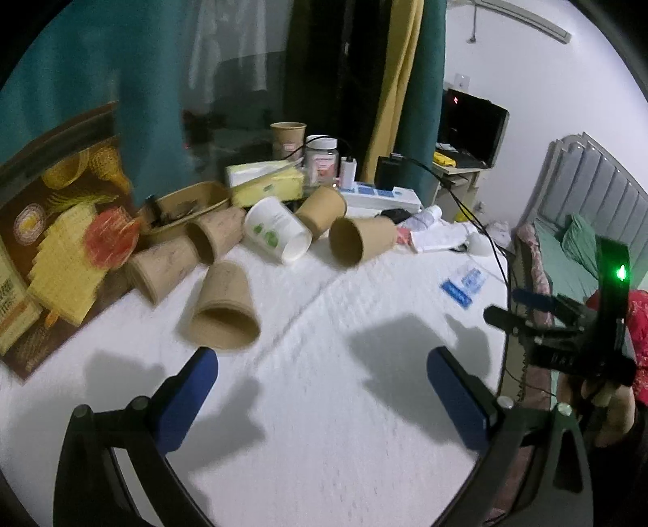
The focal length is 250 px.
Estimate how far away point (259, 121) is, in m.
1.00
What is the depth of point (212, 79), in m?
0.72
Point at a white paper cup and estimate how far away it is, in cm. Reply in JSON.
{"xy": [273, 227], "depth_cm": 33.4}
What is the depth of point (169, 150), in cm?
32.6
